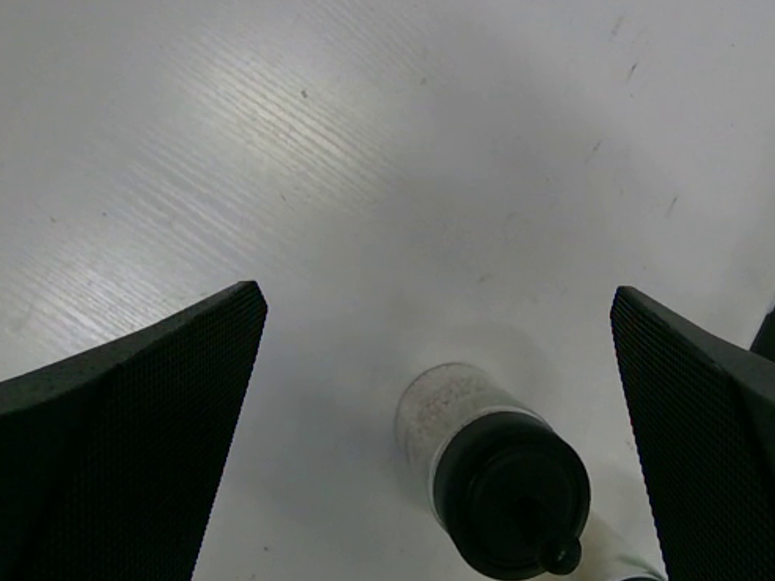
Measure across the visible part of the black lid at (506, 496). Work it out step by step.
Real span: about 6.3 cm
Edge pixels: (434, 496), (588, 496)
Span in pixels = 588 - 434 = 154 px
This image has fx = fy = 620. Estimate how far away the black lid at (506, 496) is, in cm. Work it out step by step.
Depth = focal length * real span / span in pixels = 620 * 6.3 / 154 = 25.4 cm
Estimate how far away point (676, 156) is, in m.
0.38
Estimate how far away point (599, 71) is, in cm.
36.8
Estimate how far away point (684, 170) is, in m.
0.39
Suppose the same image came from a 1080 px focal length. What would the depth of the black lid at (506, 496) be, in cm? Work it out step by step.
Depth = focal length * real span / span in pixels = 1080 * 6.3 / 154 = 44.2 cm
